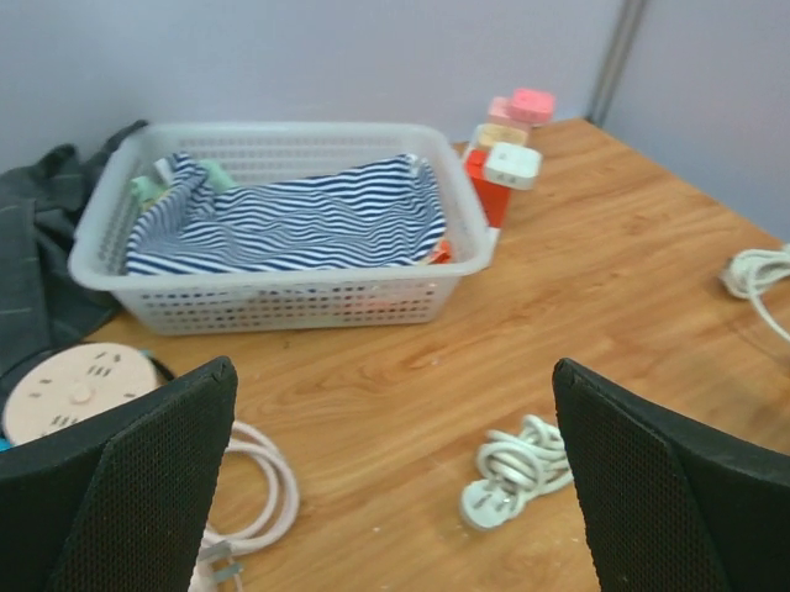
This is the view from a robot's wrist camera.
Question: Is the white basket at (259, 301) less or more of a hazard to an arm working on the right side of the view than to one on the left?
[1] more [2] less
Answer: [2]

Question: Was the camera aimed too far right to have the white basket at (259, 301) centred?
[1] yes [2] no
Answer: [1]

